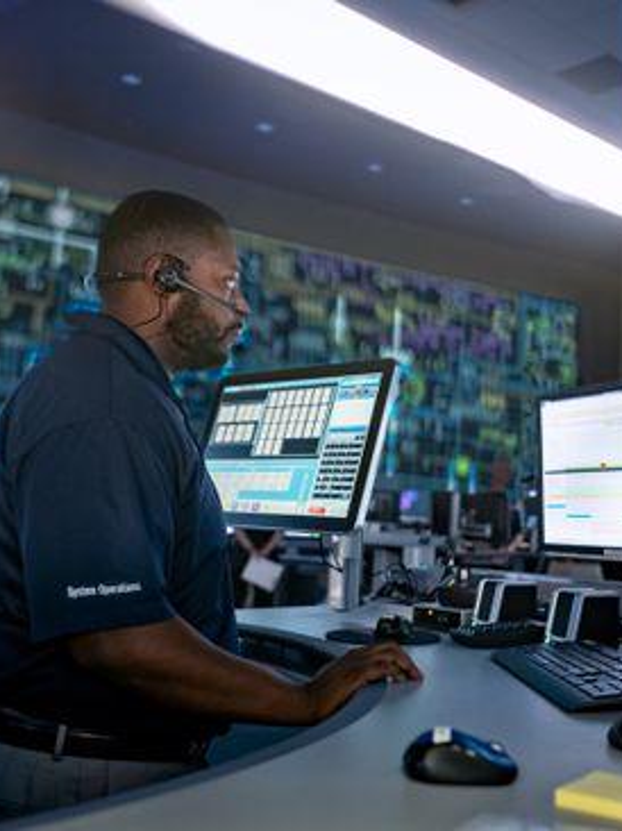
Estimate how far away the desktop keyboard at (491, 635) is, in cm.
151.0
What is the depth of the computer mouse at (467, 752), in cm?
72.6
